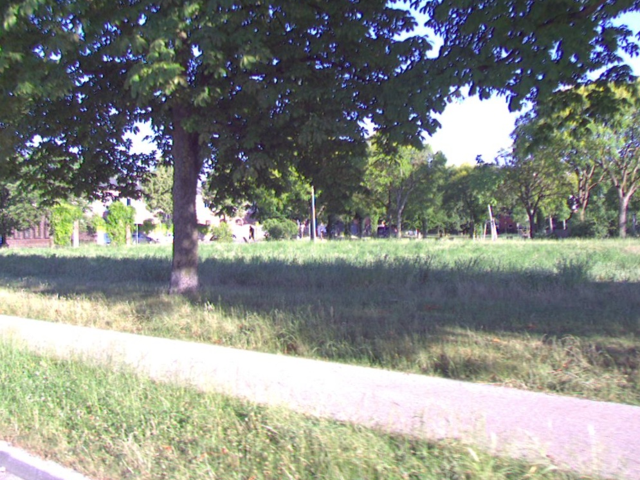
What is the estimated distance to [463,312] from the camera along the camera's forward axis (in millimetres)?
9028

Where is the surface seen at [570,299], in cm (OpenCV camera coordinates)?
(409, 94, 1086)

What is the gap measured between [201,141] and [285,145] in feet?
11.5

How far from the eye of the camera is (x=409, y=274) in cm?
1540

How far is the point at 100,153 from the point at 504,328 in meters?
10.3

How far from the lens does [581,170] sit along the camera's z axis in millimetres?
40506

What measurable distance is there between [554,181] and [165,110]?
35209 mm

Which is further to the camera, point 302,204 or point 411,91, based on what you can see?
point 302,204

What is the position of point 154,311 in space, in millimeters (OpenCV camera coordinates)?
(-2762, 1148, 10512)

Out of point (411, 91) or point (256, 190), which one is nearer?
point (411, 91)

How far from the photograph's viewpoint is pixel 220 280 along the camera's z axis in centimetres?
1665

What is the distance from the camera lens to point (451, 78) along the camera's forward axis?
9.13 meters

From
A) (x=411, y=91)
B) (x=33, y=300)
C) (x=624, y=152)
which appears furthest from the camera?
(x=624, y=152)

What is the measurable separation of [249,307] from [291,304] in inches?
31.4

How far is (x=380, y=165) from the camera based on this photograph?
15104 mm

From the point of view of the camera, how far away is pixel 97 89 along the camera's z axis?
1277cm

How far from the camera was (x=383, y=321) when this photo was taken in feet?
28.2

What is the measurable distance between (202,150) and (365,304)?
3660 mm

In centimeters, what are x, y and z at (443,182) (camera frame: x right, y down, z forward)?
(1006, -462, 5350)

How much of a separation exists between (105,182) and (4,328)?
17.3ft

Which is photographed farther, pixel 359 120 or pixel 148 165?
pixel 148 165

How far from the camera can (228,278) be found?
1656 centimetres

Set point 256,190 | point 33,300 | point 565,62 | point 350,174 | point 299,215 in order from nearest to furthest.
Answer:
point 565,62 < point 350,174 < point 33,300 < point 256,190 < point 299,215
